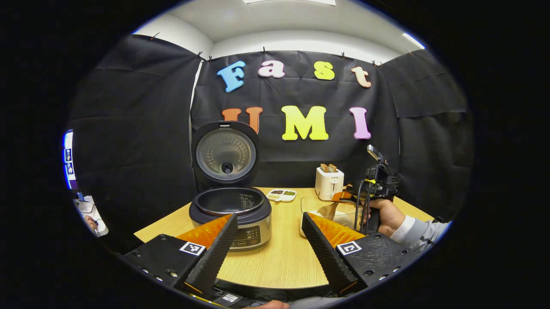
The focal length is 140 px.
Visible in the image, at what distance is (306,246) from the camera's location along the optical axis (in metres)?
0.296

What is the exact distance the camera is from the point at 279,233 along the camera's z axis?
1.227ft

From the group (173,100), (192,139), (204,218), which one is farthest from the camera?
(173,100)

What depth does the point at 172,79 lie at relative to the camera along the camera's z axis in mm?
655

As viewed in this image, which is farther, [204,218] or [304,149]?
[304,149]

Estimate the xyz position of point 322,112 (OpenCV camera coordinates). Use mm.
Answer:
(346, -360, 914)

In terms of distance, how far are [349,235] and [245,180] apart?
16.20 inches

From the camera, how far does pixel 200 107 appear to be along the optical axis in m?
0.929

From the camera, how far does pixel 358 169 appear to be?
34.87 inches

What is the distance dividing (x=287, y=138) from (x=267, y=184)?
0.397 m

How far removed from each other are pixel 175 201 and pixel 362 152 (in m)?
1.466

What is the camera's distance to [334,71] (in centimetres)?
85.0

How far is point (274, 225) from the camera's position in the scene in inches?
16.99

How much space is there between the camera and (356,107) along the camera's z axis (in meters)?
0.862

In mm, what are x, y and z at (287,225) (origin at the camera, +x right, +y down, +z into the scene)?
(46, 277, 427)

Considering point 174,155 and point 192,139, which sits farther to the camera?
point 174,155

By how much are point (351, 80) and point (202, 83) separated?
1269mm

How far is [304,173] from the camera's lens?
0.947 meters

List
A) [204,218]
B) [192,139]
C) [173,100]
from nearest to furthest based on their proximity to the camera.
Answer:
[204,218] < [192,139] < [173,100]

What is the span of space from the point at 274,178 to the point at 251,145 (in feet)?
1.900

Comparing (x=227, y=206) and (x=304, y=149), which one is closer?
(x=227, y=206)

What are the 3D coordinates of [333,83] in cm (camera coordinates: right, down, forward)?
(46.8, -65.8, 86.8)

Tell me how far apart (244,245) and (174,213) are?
0.363 metres
